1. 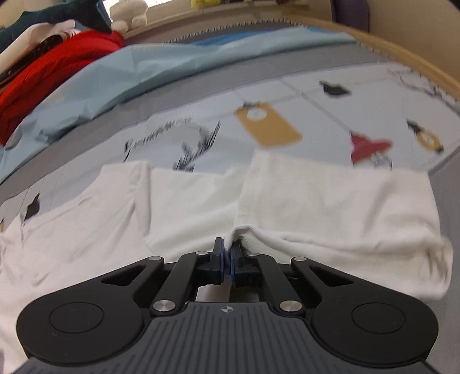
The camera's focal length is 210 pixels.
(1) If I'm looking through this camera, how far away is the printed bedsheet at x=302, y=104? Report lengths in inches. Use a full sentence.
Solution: The camera sees the printed bedsheet at x=302, y=104 at a depth of 12.1 inches.
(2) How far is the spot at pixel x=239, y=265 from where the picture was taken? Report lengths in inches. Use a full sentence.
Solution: Looking through the camera, the spot at pixel x=239, y=265 is about 3.8 inches away.
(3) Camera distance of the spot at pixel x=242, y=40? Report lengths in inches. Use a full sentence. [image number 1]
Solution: From the lens, the spot at pixel x=242, y=40 is about 22.8 inches away.
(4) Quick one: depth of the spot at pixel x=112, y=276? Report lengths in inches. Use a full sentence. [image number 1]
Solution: The estimated depth of the spot at pixel x=112, y=276 from the camera is 2.8 inches.
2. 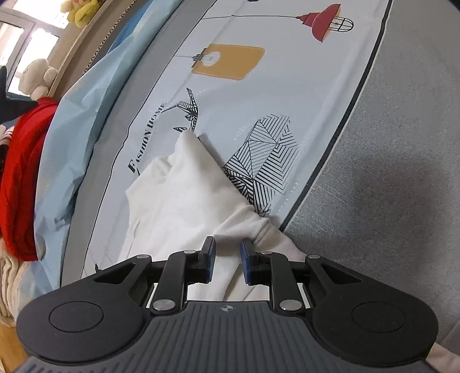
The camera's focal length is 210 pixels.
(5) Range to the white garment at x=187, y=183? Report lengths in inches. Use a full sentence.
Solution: In this image, the depth of the white garment at x=187, y=183 is roughly 8.6 inches.
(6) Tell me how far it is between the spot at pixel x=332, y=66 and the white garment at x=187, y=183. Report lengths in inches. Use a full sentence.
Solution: The distance separating the spot at pixel x=332, y=66 and the white garment at x=187, y=183 is roughly 7.7 inches.
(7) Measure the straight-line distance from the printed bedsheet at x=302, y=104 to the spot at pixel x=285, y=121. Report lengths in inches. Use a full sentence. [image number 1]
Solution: Between the printed bedsheet at x=302, y=104 and the spot at pixel x=285, y=121, the distance is 2.3 inches.
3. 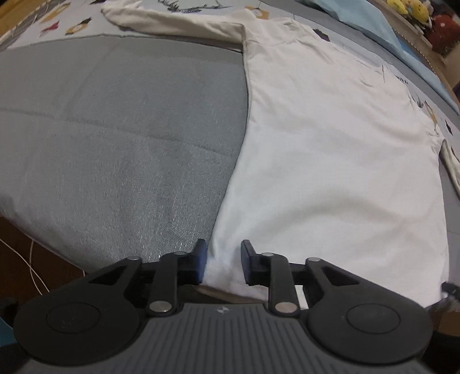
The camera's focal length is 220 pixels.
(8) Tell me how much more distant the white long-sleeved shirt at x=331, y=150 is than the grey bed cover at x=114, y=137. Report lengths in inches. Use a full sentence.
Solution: The depth offset of the white long-sleeved shirt at x=331, y=150 relative to the grey bed cover at x=114, y=137 is 1.4 inches.
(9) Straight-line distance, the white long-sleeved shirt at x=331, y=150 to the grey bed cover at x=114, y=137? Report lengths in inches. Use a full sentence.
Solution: The distance from the white long-sleeved shirt at x=331, y=150 to the grey bed cover at x=114, y=137 is 10.5 inches.
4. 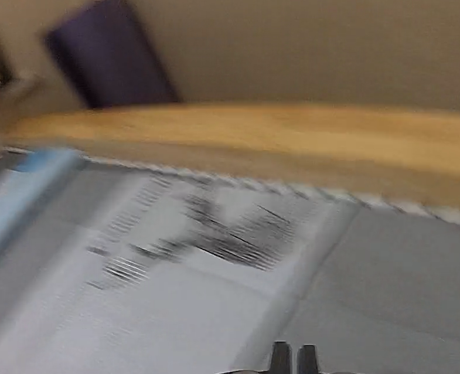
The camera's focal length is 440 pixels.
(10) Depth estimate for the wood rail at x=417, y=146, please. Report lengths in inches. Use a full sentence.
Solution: Looking through the camera, the wood rail at x=417, y=146 is about 12.6 inches away.
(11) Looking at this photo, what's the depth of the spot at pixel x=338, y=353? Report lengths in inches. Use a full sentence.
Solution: Looking through the camera, the spot at pixel x=338, y=353 is about 10.0 inches away.
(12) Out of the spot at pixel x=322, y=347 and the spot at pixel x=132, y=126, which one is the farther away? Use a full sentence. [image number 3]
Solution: Out of the spot at pixel x=322, y=347 and the spot at pixel x=132, y=126, the one further from the camera is the spot at pixel x=132, y=126.
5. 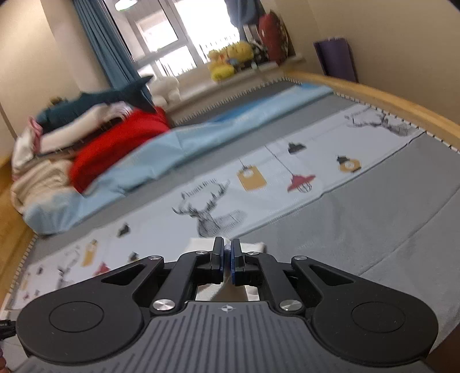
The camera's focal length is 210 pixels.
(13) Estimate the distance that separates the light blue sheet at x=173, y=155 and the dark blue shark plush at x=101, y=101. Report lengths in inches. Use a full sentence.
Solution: distance from the light blue sheet at x=173, y=155 to the dark blue shark plush at x=101, y=101 is roughly 22.5 inches
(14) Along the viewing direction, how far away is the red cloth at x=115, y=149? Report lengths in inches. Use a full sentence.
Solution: The estimated depth of the red cloth at x=115, y=149 from the camera is 33.8 inches.
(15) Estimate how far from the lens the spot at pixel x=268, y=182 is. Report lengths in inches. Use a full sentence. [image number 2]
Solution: The camera is separated from the spot at pixel x=268, y=182 by 7.7 inches.
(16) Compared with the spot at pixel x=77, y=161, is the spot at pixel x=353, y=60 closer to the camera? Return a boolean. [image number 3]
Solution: false
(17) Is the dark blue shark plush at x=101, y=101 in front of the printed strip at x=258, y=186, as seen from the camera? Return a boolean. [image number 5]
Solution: false
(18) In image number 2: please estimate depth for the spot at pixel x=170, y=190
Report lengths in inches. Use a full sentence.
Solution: The distance from the camera to the spot at pixel x=170, y=190 is 9.5 inches.
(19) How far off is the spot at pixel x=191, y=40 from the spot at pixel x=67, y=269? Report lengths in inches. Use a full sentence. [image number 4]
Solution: Measured point to point, the spot at pixel x=67, y=269 and the spot at pixel x=191, y=40 are 26.3 inches apart.
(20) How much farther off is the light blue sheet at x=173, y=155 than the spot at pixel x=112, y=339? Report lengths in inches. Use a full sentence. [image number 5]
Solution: The light blue sheet at x=173, y=155 is more remote from the camera than the spot at pixel x=112, y=339 by 31.4 inches.
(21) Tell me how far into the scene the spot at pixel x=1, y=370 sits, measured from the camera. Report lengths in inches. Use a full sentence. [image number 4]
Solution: The range from the camera to the spot at pixel x=1, y=370 is 15.7 inches.
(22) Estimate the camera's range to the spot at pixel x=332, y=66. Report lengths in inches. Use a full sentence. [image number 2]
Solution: Along the camera's viewing axis, the spot at pixel x=332, y=66 is 6.7 inches out.
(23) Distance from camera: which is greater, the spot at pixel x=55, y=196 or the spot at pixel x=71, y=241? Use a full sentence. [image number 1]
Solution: Of the spot at pixel x=55, y=196 and the spot at pixel x=71, y=241, the more remote from the camera is the spot at pixel x=55, y=196.
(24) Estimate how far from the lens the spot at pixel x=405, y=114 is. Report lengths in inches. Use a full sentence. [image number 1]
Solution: In camera coordinates, the spot at pixel x=405, y=114 has a depth of 10.2 inches.
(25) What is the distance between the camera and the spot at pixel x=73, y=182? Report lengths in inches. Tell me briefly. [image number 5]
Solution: The depth of the spot at pixel x=73, y=182 is 35.4 inches.
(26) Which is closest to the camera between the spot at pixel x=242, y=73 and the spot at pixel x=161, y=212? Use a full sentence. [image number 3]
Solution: Of the spot at pixel x=161, y=212 and the spot at pixel x=242, y=73, the one nearer the lens is the spot at pixel x=161, y=212.
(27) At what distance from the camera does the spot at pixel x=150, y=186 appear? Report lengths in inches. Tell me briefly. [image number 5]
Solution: The depth of the spot at pixel x=150, y=186 is 32.7 inches.
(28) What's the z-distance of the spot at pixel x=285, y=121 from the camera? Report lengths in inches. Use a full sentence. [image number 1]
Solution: The range from the camera to the spot at pixel x=285, y=121 is 11.2 inches.
